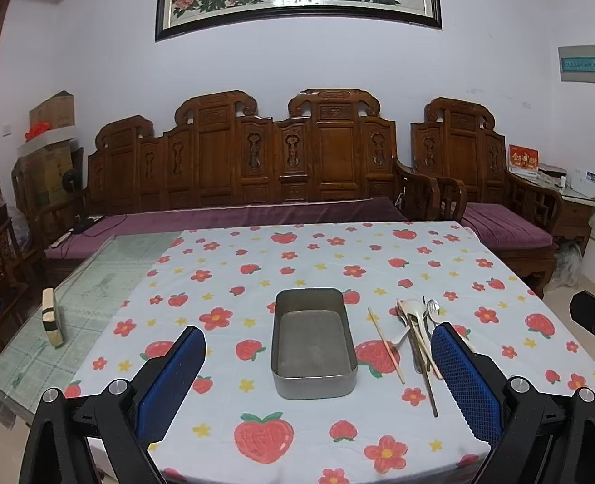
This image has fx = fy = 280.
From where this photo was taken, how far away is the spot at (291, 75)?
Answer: about 141.1 centimeters
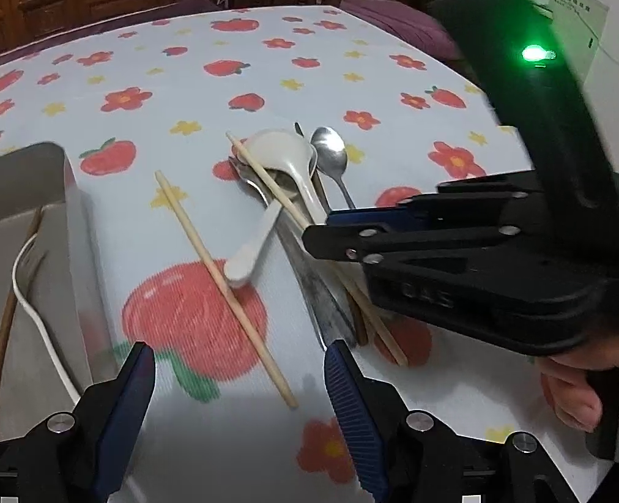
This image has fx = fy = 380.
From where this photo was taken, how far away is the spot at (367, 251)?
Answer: about 15.5 centimeters
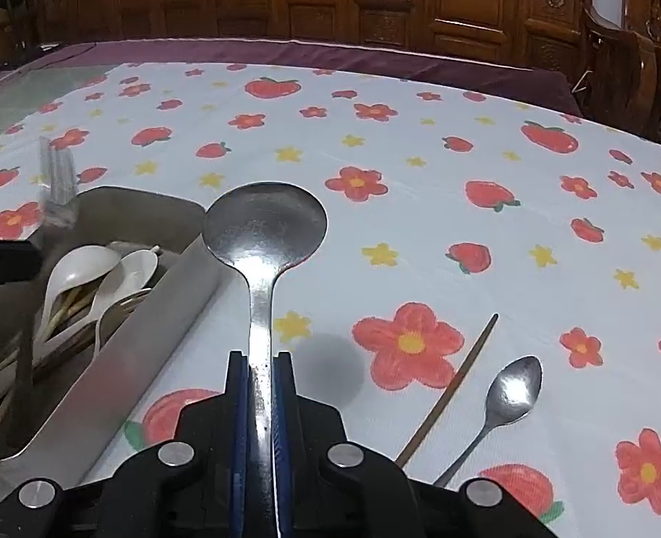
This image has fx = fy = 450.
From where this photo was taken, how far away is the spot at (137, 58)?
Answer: about 117.3 centimeters
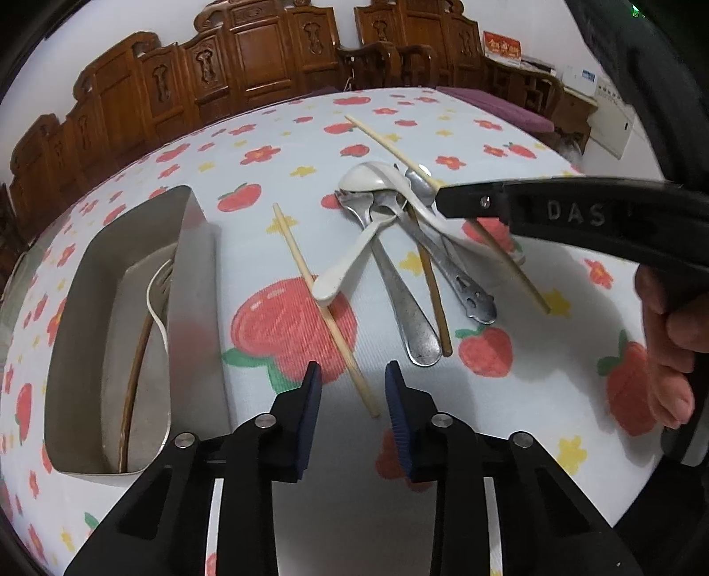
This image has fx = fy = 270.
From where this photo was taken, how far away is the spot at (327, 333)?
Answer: about 15.5 centimeters
